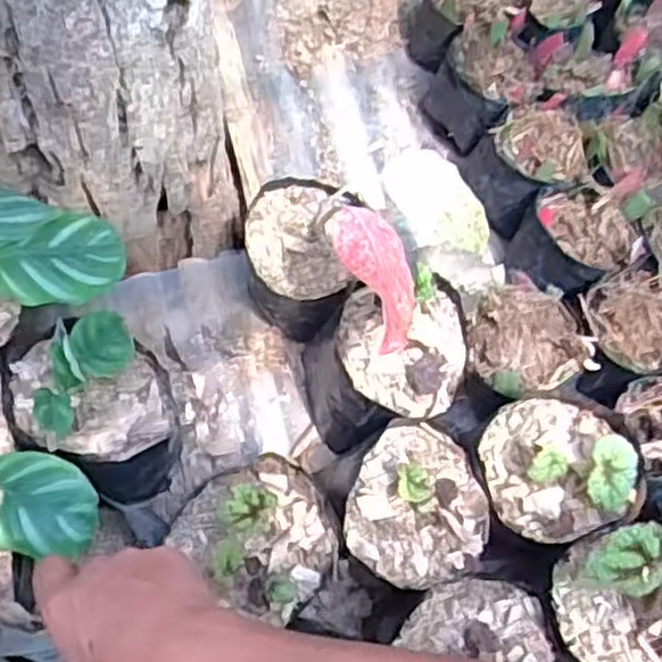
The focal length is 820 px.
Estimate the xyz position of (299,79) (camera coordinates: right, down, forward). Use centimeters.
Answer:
(-3.7, -29.2, 97.8)

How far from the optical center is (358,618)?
0.71 metres

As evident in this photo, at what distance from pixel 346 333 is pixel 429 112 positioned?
38.4cm

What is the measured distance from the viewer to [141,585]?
1.451ft

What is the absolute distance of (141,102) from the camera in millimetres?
654

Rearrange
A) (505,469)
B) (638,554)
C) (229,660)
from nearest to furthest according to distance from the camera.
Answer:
(229,660) → (638,554) → (505,469)

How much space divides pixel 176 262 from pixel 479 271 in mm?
316

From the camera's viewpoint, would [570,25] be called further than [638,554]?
Yes

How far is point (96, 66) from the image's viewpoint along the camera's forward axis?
1.986ft

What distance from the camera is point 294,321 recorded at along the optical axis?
2.478 ft

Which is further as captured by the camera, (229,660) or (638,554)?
(638,554)

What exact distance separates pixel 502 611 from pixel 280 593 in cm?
17.3

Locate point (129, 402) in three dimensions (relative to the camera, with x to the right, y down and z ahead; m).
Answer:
(-0.160, 0.057, 0.650)

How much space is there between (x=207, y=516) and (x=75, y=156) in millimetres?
307

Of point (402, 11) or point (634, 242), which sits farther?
point (402, 11)

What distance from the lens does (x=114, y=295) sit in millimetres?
810

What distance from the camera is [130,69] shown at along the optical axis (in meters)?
0.62

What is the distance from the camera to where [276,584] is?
1.930ft

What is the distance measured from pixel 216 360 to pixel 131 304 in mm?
102

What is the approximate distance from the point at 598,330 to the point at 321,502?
315mm

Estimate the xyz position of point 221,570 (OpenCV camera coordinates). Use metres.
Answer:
(-0.079, 0.172, 0.581)

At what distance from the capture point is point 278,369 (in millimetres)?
805

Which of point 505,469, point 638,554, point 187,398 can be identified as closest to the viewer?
point 638,554
